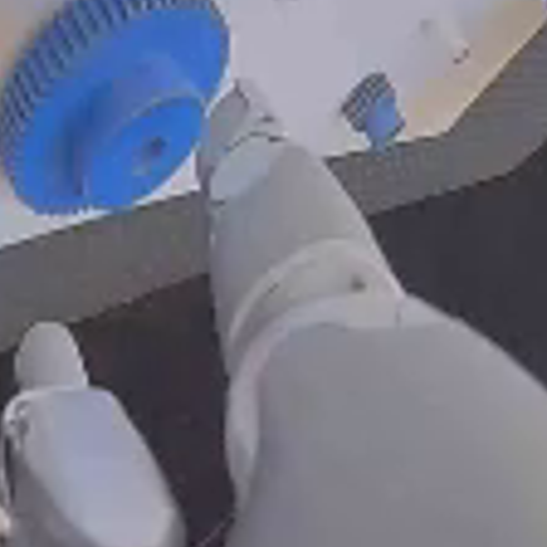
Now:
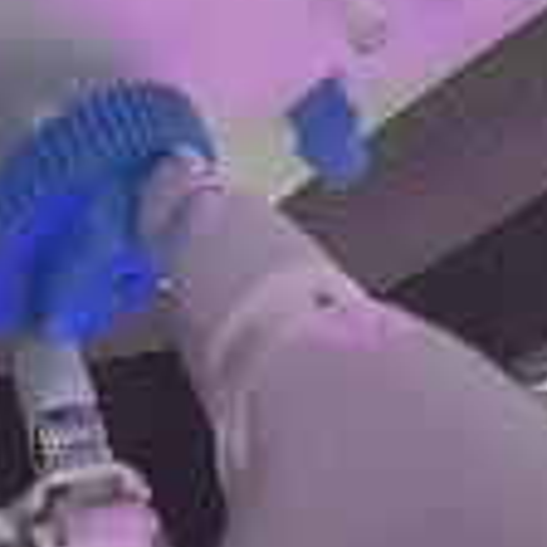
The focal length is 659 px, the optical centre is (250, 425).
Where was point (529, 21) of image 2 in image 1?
out of view
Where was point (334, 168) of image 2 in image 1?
out of view
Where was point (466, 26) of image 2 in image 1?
out of view
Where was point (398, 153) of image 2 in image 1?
out of view
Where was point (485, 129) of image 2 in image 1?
out of view
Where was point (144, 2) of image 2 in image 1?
out of view
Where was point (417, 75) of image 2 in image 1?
out of view
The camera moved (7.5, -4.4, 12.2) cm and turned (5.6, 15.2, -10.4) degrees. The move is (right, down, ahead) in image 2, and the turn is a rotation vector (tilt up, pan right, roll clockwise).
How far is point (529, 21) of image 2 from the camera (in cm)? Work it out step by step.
In image 1: out of view, so can't triangulate
Depth ≈ 21.3 cm
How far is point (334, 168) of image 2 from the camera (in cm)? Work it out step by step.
In image 1: out of view, so can't triangulate
Depth ≈ 19.3 cm
